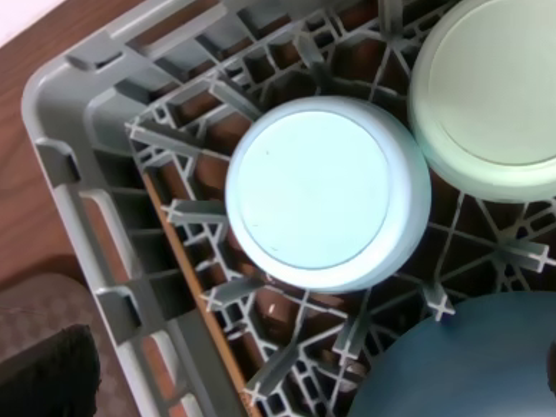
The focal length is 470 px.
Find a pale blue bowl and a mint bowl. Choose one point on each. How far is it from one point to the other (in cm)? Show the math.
Pale blue bowl: at (324, 194), depth ≈ 23.2 cm
Mint bowl: at (522, 88), depth ≈ 21.6 cm
Gap across the image ≈ 10.4 cm
Depth gap = 23.2 - 21.6 = 1.6 cm
Distance = √(gap across the image² + depth gap²) = √(10.4² + 1.6²) = 10.5 cm
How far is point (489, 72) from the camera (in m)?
0.220
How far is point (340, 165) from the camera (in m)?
0.231
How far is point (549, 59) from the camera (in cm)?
21.2
